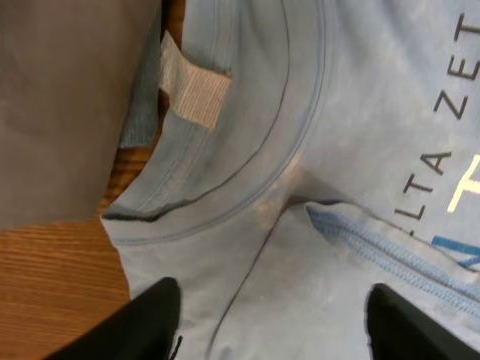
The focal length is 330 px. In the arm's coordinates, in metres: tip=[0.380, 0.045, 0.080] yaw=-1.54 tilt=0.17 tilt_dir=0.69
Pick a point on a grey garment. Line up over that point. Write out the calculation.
Grey garment: at (356, 118)
Going straight down, the gripper lands at: (291, 194)
Offset right in the image ≈ 0.031 m
Offset up in the image ≈ 0.042 m
Image right, in the arm's axes = (cos(yaw), sin(yaw)) = (cos(-1.54), sin(-1.54)) = (0.031, -1.000)
Image up, in the arm's axes = (-sin(yaw), cos(yaw)) = (1.000, 0.031)
Move = offset right × image right + offset up × image up = 0.031 × (0.031, -1.000) + 0.042 × (1.000, 0.031) = (0.043, -0.030) m
Target = tip + move = (0.380, 0.045) + (0.043, -0.030) = (0.423, 0.015) m
Length of the move = √(0.043² + (-0.030)²) = 0.052 m
Already lined up (within 0.02 m)? 0.052 ≥ 0.02, so no
